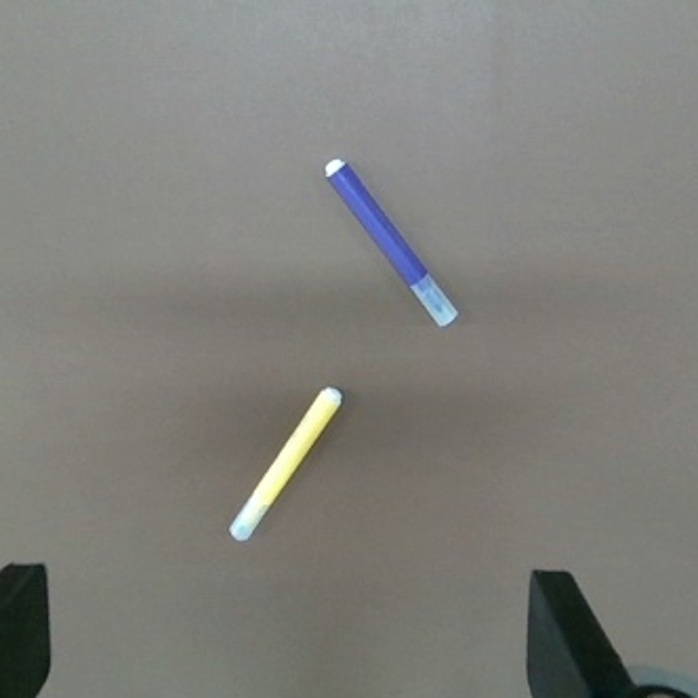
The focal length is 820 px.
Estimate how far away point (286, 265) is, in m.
0.56
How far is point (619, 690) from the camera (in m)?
0.11
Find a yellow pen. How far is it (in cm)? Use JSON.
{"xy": [324, 406], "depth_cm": 56.3}
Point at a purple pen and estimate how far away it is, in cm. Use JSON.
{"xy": [343, 177], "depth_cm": 53.3}
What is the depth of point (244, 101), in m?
0.53
